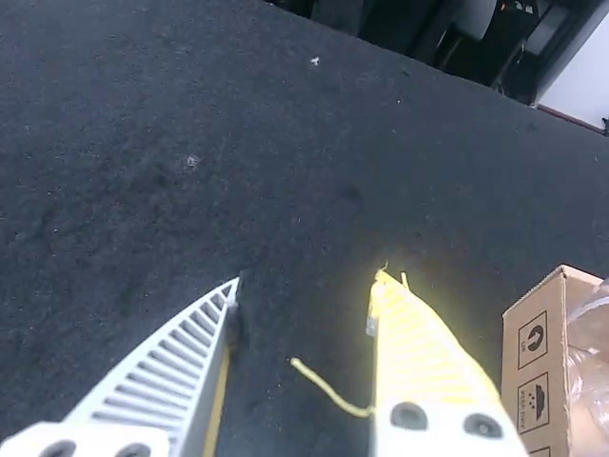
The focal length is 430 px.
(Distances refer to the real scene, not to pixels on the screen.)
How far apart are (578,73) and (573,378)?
5.723 feet

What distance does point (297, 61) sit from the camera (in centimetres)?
36.6

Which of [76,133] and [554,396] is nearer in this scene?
[554,396]

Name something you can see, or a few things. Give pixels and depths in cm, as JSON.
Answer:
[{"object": "black table", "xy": [191, 143], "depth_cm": 28.8}]

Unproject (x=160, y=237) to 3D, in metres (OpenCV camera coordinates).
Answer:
(-0.074, 0.007, 0.241)

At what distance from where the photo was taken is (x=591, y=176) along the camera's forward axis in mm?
343

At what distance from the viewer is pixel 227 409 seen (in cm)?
19.4

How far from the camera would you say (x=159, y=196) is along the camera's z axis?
25.7 cm

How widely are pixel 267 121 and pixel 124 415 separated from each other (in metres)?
0.259

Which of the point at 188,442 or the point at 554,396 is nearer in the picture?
the point at 188,442

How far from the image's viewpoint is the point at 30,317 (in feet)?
0.666

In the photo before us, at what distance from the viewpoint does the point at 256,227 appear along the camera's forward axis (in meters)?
0.256

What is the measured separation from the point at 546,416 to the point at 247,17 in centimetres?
37.3

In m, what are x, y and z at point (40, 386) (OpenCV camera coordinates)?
(-0.109, 0.070, 0.186)

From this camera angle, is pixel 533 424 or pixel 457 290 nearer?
pixel 533 424

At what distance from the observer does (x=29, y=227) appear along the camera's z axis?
0.756 feet

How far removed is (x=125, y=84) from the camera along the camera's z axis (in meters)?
0.312

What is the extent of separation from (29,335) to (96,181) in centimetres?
9.5
